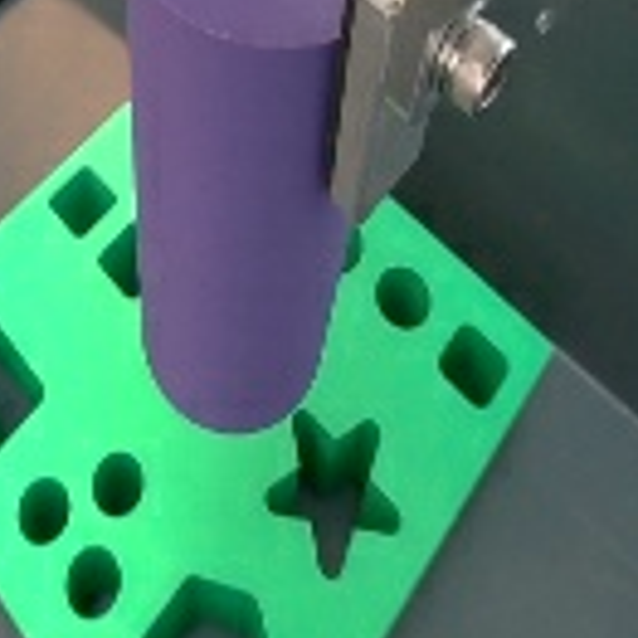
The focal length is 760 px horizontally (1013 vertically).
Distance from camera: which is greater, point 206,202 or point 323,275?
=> Point 323,275.
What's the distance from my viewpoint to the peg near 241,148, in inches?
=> 5.1 inches.
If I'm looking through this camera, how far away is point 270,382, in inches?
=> 7.4 inches.
